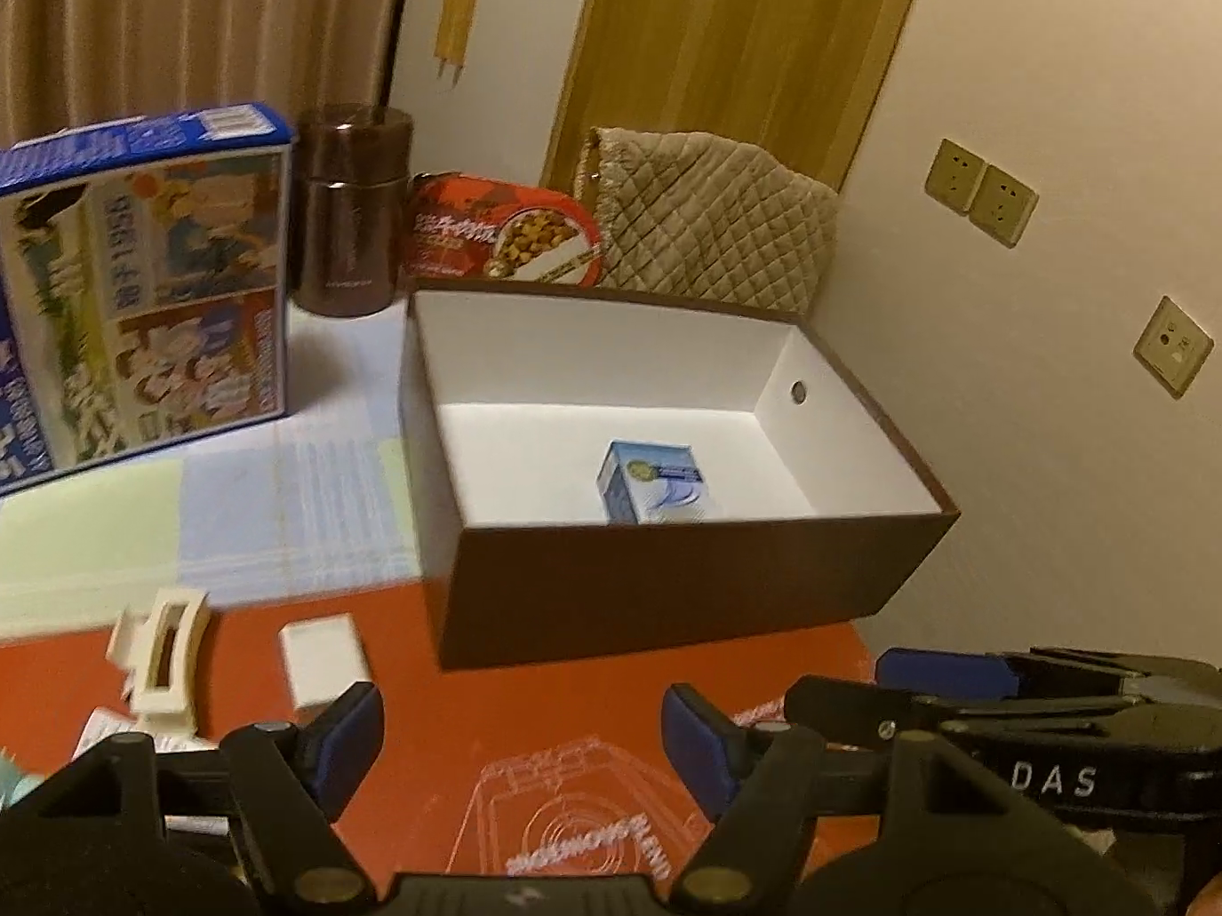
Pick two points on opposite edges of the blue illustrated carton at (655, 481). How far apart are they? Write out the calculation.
Actual size ≈ 7.6 cm
Opposite edges: (598, 483), (703, 480)
Apparent size = sqrt((703 - 598)^2 + (483 - 480)^2) = 105 px
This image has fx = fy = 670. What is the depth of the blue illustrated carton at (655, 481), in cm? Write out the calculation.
Distance = focal length * actual size / apparent size = 670 * 7.6 / 105 = 48.5 cm
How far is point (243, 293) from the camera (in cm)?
38.7
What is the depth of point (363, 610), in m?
0.388
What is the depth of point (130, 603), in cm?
35.0
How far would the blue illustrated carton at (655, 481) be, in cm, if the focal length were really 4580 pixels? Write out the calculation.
Distance = focal length * actual size / apparent size = 4580 * 7.6 / 105 = 331.5 cm
